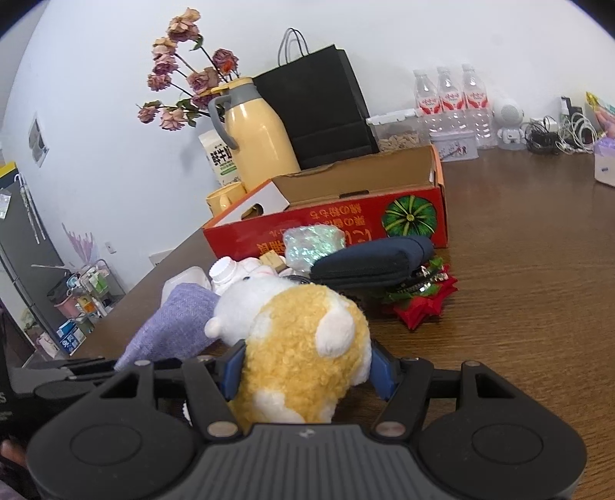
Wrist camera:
(1) Compute the norm of the vector from the red flower decoration at (427,304) to the spot at (441,227). Use centimeters. Answer in a sentence.
Solution: The direct distance between the red flower decoration at (427,304) and the spot at (441,227) works out to 11.4 centimetres.
(2) Give the depth of the dark case at (369,262) relative to the camera. Use centimeters. Answer in a sentence.
Solution: The dark case at (369,262) appears at a camera distance of 17.9 centimetres.
(3) I need to know which is nearer the camera, the spot at (295,134) or the red flower decoration at (427,304). Answer in a sentence.
Solution: Between the spot at (295,134) and the red flower decoration at (427,304), the one more in the foreground is the red flower decoration at (427,304).
(4) Where along the depth axis is the spot at (529,270), counting from the camera? Use centimeters. Answer in a sentence.
Solution: Seen from the camera, the spot at (529,270) lies at a depth of 20.7 centimetres.
